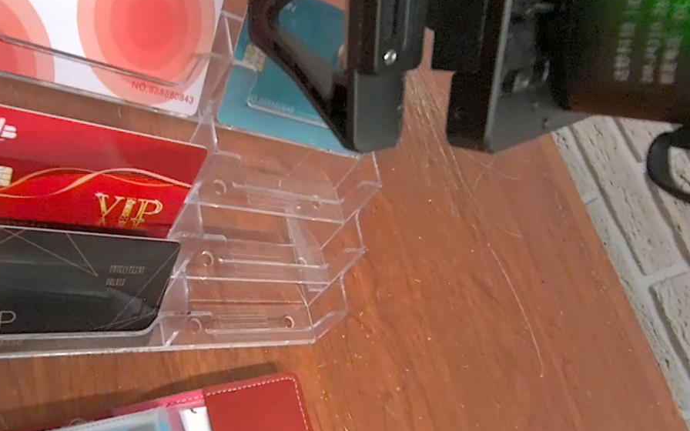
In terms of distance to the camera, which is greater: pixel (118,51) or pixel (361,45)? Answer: pixel (118,51)
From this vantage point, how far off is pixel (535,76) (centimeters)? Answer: approximately 16 cm
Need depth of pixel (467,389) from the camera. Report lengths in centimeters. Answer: approximately 38 cm
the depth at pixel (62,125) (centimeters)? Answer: approximately 17 cm
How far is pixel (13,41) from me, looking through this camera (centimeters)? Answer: approximately 17 cm
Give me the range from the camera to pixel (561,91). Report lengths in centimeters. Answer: approximately 17 cm
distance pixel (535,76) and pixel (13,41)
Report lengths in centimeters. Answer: approximately 16 cm
